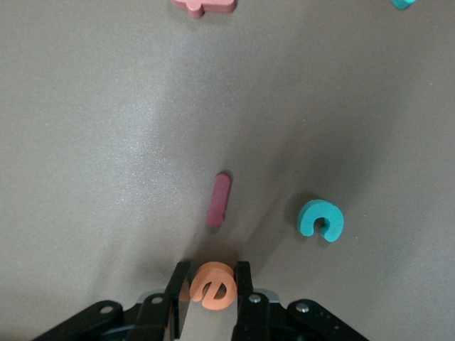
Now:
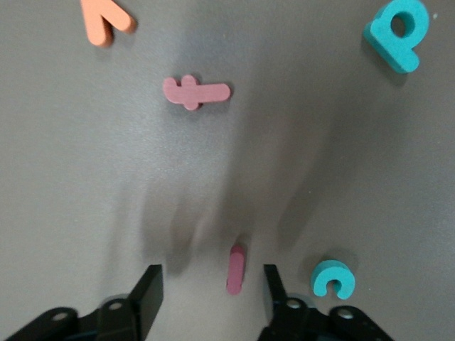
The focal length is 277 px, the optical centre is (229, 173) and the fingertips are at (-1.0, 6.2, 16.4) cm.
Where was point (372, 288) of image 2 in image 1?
[359, 236]
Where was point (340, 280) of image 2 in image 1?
[329, 218]
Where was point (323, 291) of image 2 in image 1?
[310, 230]
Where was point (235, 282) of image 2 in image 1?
[217, 211]
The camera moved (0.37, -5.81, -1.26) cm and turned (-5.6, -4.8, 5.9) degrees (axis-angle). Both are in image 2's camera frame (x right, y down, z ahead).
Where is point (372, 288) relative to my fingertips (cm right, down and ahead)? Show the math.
In image 1: (359, 236)
Lens distortion: small
With the camera's turn undone = (359, 236) rotated by (5.6, 4.8, -5.9) degrees = (391, 195)
Parallax in y = 195 - 288 = -93 px
Pixels from centre = 195 - 173 = 22 px
Depth = (focal length × move down - pixels from centre × move ahead) / parallax = (277 × (-5.81) - 22 × (-1.26)) / (-93) = (-1609.37 - (-27.72)) / (-93) = -1581.65 / (-93) = 17.0 cm
Right of the camera ≈ 8.9 cm
Down from the camera ≈ 7.2 cm
Offset = (right, down, depth) - fingertips = (8.9, 7.2, 17.0) - (-1.0, 6.2, 16.4) = (9.9, 1.0, 0.6) cm
Would the fingertips close on that exact spot? no
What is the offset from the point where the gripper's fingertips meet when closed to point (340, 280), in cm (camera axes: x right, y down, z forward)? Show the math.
In image 1: (329, 218)
Lens distortion: small
With the camera's turn undone = (329, 218) rotated by (5.6, 4.8, -5.9) degrees = (358, 180)
Parallax in y = 180 - 280 = -100 px
Pixels from centre = 180 - 173 = 7 px
Depth = (focal length × move down - pixels from centre × move ahead) / parallax = (277 × (-5.81) - 7 × (-1.26)) / (-100) = (-1609.37 - (-8.82)) / (-100) = -1600.55 / (-100) = 16.0 cm
Right of the camera = (x - centre x) × depth / focal length = (340 - 229) × 16.0 / 277 = 6.4 cm
Down from the camera = (y - centre y) × depth / focal length = (280 - 173) × 16.0 / 277 = 6.2 cm
Offset = (right, down, depth) - fingertips = (6.4, 6.2, 16.0) - (-1.0, 6.2, 16.4) = (7.4, 0.0, -0.4) cm
Would the fingertips close on that exact spot? no
